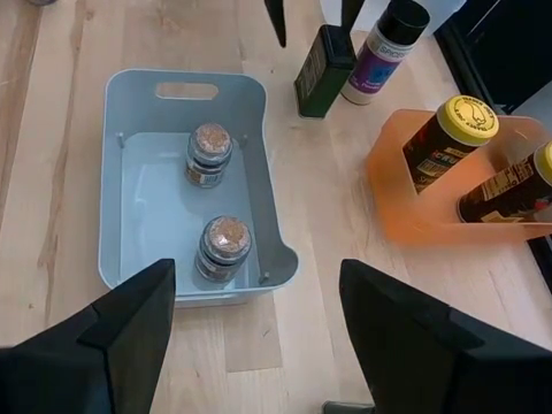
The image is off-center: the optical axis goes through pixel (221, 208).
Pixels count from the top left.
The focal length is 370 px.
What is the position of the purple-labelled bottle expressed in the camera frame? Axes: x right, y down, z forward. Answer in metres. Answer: (0.176, -0.183, 0.360)
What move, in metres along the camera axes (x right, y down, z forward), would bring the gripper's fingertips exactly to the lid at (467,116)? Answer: (0.198, -0.096, 0.204)
